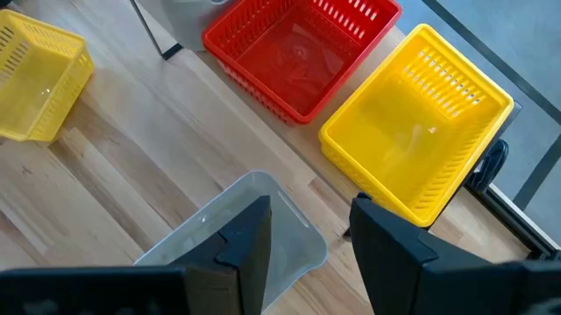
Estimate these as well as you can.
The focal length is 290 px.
Prompt: If the yellow basket near (406, 136) were pushed a little toward the right edge of the frame, would it get farther from the centre?
Response: yes

Prompt: Would the yellow basket near (406, 136) appear on the right or left if this photo were shown unmirrored?
Response: right

